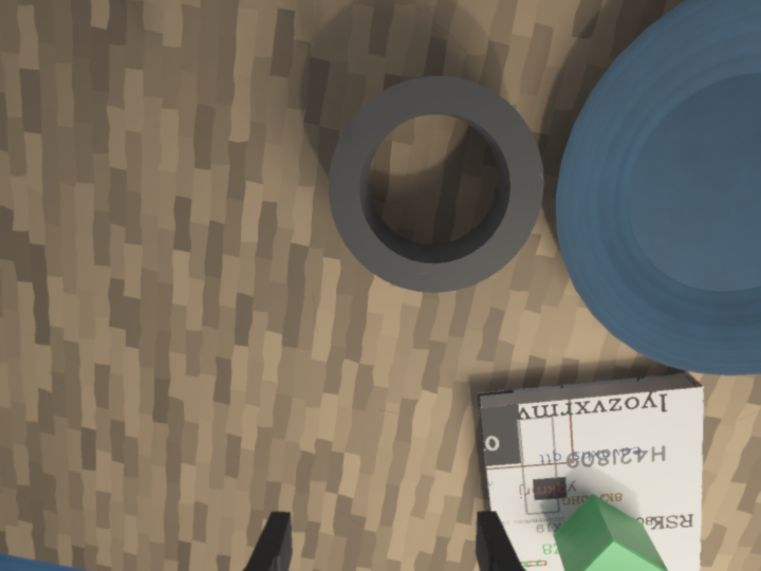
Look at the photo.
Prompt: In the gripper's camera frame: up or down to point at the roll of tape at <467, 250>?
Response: up

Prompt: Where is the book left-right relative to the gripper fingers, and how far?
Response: right: 5.4 in

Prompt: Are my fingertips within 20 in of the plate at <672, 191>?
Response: yes

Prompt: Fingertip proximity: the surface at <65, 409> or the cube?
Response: the cube

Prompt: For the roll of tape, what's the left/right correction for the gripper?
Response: right: 1.8 in

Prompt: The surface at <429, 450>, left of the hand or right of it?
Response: right

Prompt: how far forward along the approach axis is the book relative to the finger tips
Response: 6.1 in

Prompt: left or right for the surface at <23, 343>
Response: left

